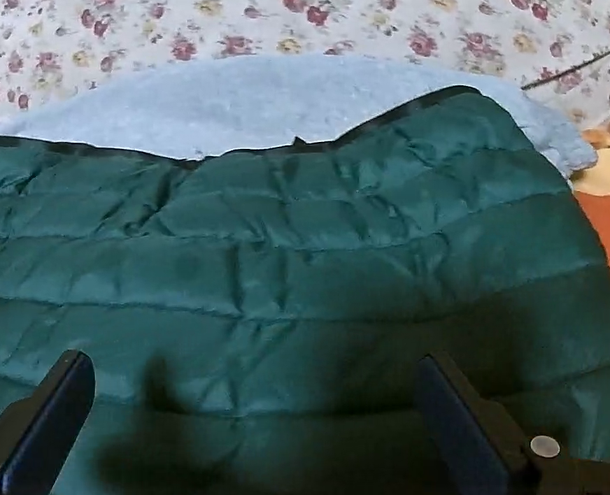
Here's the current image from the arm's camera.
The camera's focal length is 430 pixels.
How far do you reckon the spot at pixel column 109, row 62 is from the jacket @ column 245, row 247?
[1] 116.4 cm
[2] 80.6 cm
[3] 38.7 cm
[4] 55.9 cm
-> 3
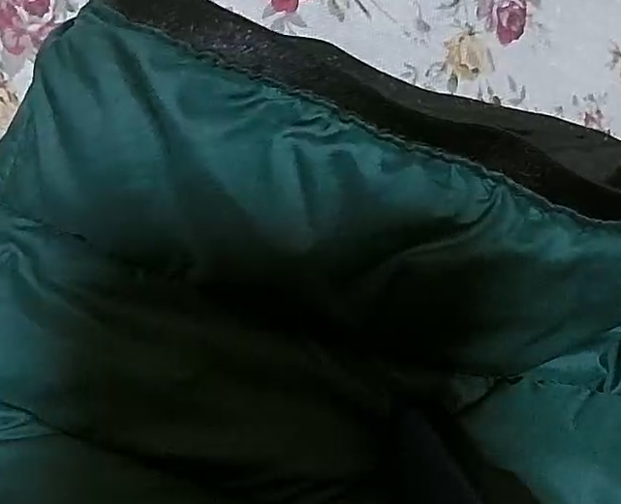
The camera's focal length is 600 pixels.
How far do you reckon the spot at pixel column 334, row 437 is from the spot at pixel column 54, row 382?
[1] 2.6 cm
[2] 5.8 cm
-> 2
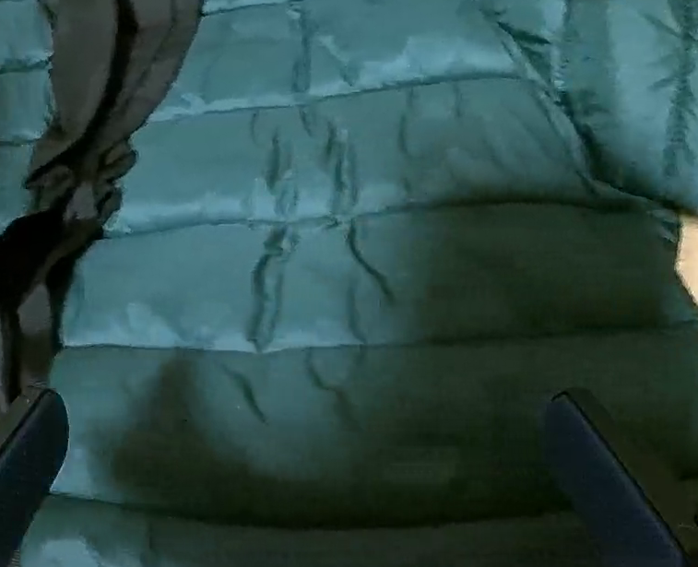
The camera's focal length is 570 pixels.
How far do you reckon the spot at pixel column 258, row 536 is from the jacket @ column 385, row 149?
[1] 12.6 cm
[2] 6.8 cm
-> 1
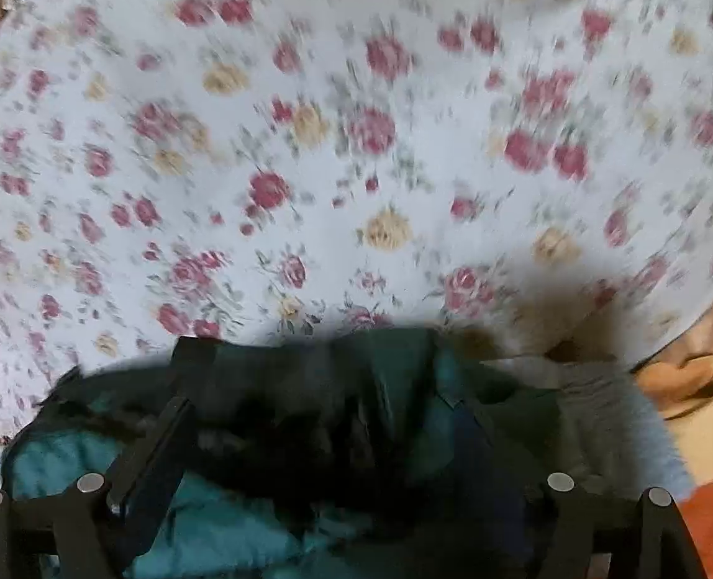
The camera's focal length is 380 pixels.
How far do you reckon the spot at pixel column 43, row 339 is from the spot at pixel column 616, row 241?
[1] 24.1 cm
[2] 50.8 cm
-> 2
